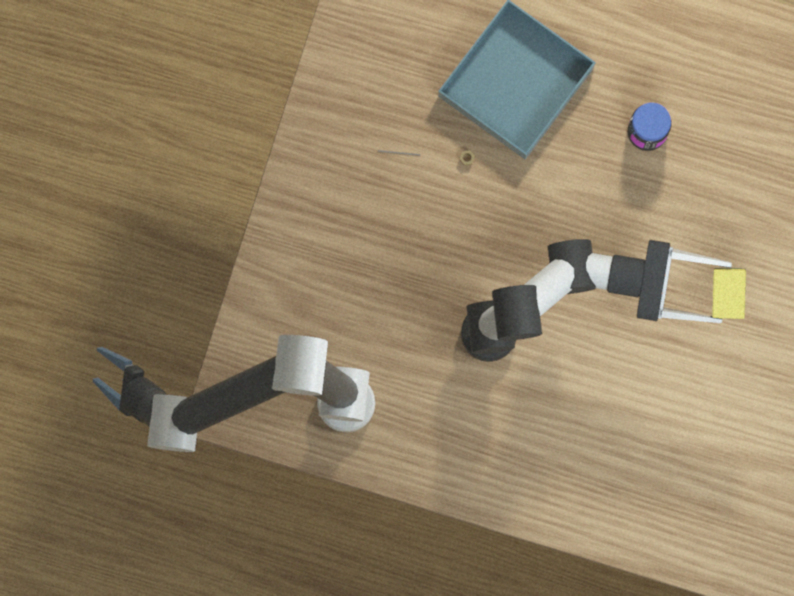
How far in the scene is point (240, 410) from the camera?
4.355 meters

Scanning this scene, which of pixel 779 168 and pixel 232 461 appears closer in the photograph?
pixel 779 168

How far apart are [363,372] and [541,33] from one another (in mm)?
786

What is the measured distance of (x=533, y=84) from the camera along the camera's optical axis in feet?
16.159

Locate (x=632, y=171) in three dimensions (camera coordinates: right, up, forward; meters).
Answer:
(0.450, 0.241, 4.903)

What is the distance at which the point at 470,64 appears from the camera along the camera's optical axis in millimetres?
4932

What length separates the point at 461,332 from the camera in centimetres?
483.9

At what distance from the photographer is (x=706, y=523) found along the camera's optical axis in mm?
4807

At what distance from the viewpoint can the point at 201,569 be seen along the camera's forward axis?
5.653 metres

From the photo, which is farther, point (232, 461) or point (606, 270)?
point (232, 461)

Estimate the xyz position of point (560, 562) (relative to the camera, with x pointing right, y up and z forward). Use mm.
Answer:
(360, -583, 5652)

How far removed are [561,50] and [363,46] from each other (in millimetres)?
381

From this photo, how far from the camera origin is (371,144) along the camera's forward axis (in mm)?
4913

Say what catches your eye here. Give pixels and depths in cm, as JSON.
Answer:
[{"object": "sponge", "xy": [729, 293], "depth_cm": 465.7}]

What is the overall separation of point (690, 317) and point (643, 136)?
1.224 ft

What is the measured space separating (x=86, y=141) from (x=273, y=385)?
167.8 centimetres

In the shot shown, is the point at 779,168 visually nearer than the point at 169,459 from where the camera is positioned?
Yes

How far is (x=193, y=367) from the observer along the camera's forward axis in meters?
5.717
